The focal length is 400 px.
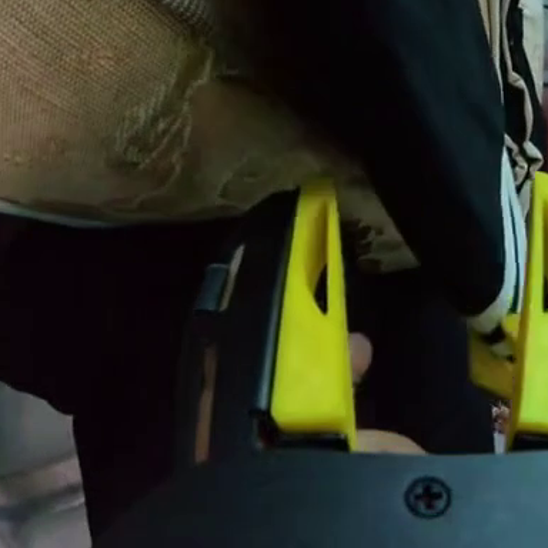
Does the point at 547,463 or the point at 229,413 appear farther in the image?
the point at 229,413

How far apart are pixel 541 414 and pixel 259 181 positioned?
0.148m

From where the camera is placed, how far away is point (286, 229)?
0.330 feet

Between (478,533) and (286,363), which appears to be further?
(286,363)

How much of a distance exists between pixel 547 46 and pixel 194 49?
1.228 meters

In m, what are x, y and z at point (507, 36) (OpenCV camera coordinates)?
(0.399, -0.427, 0.550)

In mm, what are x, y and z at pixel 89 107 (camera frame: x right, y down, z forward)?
(-60, -46, 116)

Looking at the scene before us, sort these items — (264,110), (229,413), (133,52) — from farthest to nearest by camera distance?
1. (264,110)
2. (133,52)
3. (229,413)

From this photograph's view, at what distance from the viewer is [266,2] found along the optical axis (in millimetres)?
122

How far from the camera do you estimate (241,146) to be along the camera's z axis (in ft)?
0.516

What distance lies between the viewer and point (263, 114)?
14.9cm

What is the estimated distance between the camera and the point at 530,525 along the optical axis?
1.66 inches

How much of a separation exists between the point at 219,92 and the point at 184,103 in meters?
0.013

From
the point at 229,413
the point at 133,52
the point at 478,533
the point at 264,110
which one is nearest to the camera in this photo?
the point at 478,533

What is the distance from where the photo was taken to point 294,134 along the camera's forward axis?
164 millimetres

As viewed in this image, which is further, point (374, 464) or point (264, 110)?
point (264, 110)

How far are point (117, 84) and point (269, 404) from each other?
9.9 centimetres

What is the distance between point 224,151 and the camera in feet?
0.513

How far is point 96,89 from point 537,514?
141 millimetres

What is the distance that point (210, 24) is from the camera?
0.110 metres

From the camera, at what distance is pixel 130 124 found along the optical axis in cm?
12.8

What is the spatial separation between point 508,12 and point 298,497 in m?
0.783

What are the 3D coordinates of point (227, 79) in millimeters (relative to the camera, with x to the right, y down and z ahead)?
(-19, -65, 131)
